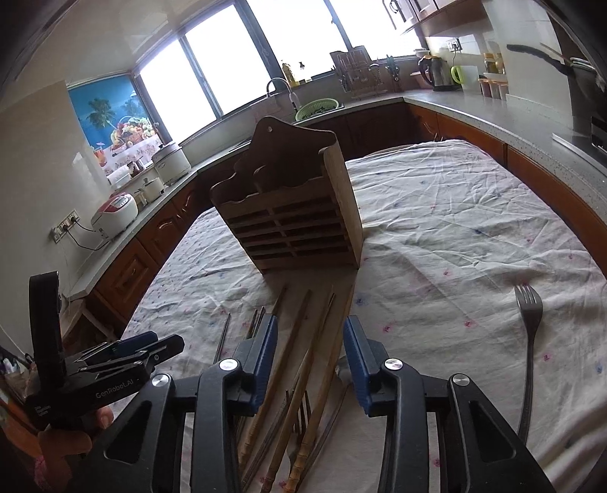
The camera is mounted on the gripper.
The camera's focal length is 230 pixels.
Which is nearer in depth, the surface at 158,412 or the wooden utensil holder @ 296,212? surface at 158,412
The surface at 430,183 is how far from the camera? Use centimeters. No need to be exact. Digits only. 34
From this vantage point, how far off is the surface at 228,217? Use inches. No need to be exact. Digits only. 10
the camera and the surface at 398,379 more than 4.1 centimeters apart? yes
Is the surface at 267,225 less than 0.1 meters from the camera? no
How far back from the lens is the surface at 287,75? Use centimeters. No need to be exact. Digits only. 138
